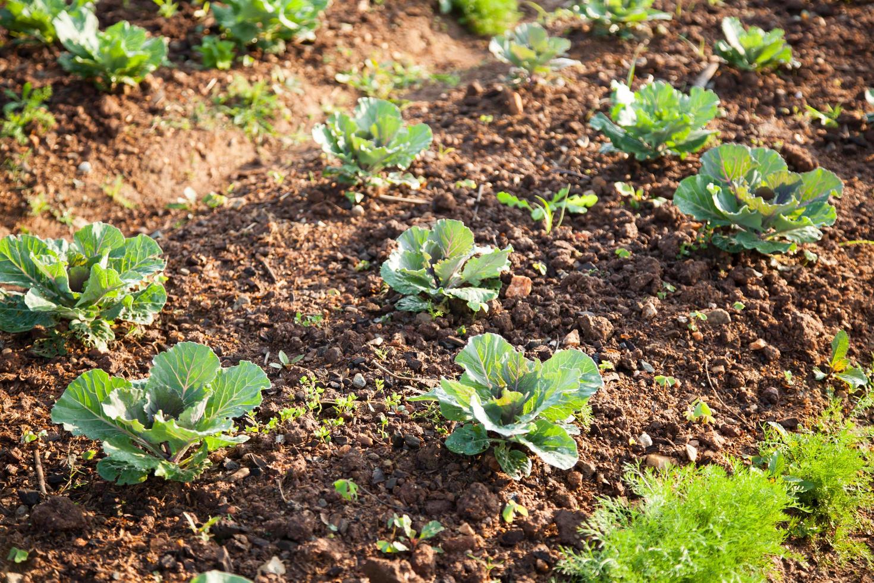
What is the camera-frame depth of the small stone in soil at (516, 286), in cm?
395.5
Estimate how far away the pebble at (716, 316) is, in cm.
388.9
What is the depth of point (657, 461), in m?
3.246
